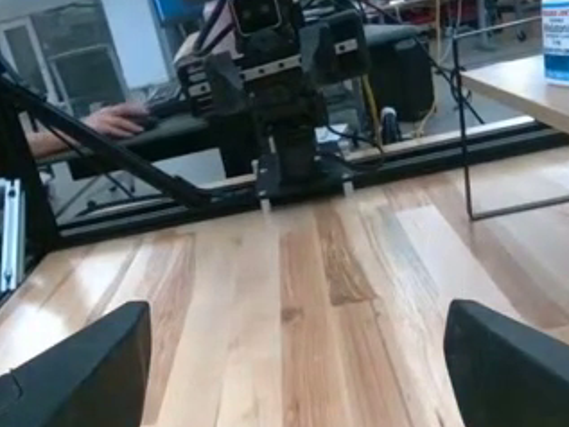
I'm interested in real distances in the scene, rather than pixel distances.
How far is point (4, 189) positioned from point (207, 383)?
18.41 inches

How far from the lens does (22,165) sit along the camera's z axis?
0.75 m

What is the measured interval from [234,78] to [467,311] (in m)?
0.48

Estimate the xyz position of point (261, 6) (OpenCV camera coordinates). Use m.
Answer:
(-0.023, -0.201, 0.571)

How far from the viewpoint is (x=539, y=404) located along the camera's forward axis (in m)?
0.08

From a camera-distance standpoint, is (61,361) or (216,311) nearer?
(61,361)

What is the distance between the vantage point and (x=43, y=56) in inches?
150.66

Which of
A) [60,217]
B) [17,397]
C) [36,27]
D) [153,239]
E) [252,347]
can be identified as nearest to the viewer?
[17,397]

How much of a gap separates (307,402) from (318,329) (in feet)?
0.29

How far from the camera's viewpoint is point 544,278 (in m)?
0.47

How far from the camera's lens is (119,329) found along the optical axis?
0.294 feet

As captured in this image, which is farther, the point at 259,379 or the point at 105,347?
the point at 259,379

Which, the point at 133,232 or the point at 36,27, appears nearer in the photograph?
the point at 133,232

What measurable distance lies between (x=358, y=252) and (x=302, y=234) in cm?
9.3

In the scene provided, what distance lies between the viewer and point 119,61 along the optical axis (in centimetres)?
394.0

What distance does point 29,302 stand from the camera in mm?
635

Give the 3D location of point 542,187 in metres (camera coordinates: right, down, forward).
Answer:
(0.275, -0.027, 0.640)

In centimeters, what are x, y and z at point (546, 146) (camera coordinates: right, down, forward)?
(33.2, -8.5, 76.5)

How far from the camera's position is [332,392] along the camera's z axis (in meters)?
0.39

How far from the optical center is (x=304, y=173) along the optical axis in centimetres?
75.4

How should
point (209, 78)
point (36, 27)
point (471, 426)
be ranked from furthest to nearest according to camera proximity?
point (36, 27) > point (209, 78) > point (471, 426)

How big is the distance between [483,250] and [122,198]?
1.779 feet

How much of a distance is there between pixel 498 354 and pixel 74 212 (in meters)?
0.83
